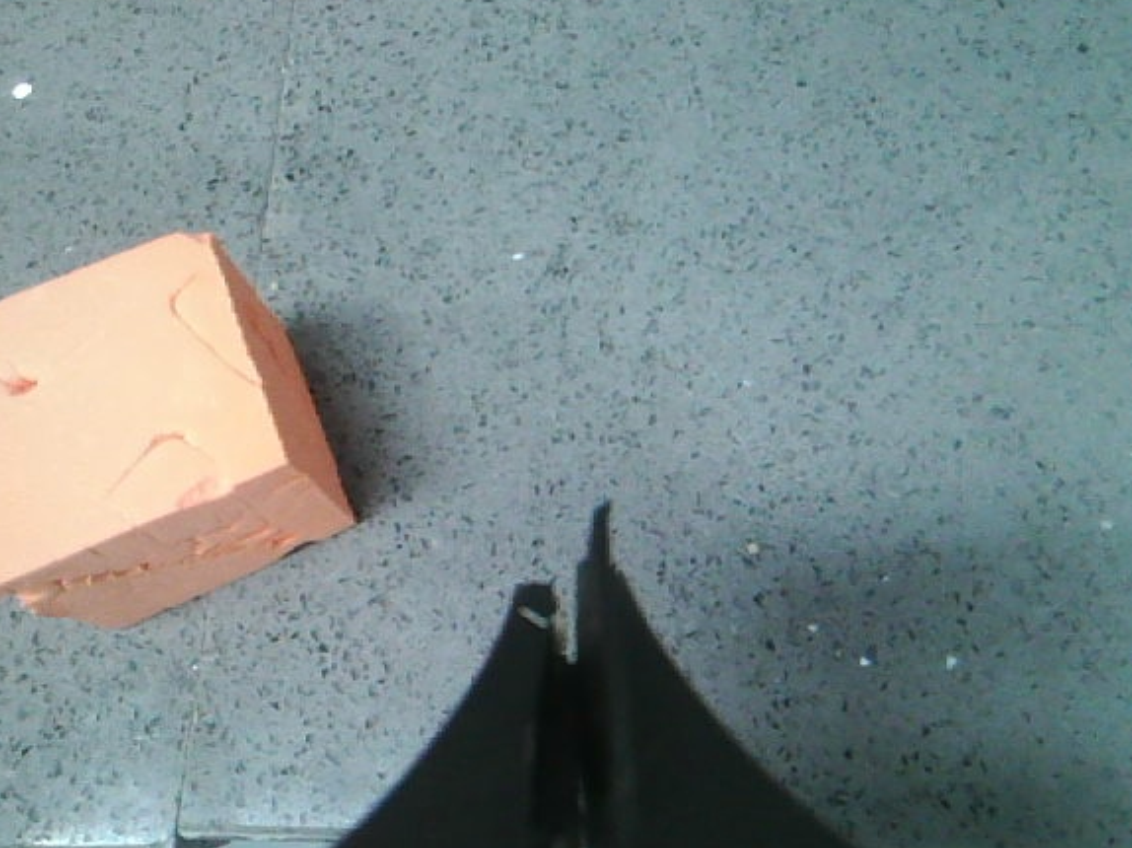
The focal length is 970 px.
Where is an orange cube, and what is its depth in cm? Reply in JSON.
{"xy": [135, 452], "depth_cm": 19.4}
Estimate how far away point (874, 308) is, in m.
0.263
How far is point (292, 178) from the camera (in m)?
0.284
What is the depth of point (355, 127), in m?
0.290
